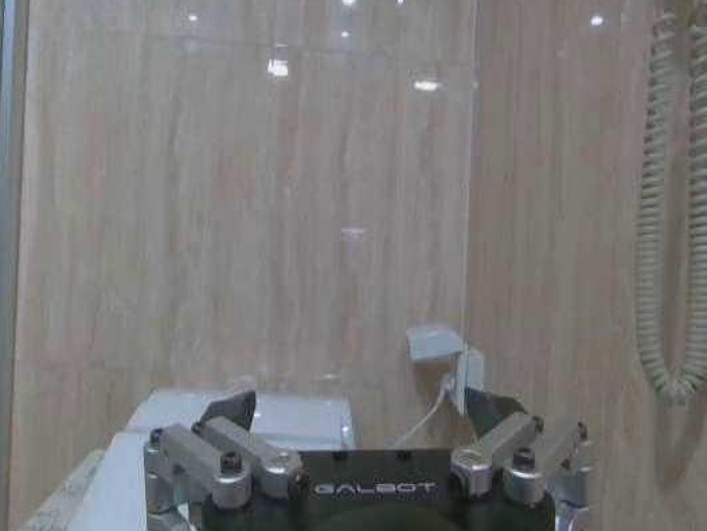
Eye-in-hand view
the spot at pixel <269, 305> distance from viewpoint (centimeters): 85.3
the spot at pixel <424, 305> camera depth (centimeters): 87.3
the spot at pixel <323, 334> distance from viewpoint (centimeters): 86.4
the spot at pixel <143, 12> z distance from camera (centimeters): 82.7
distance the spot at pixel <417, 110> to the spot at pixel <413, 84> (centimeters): 4.2
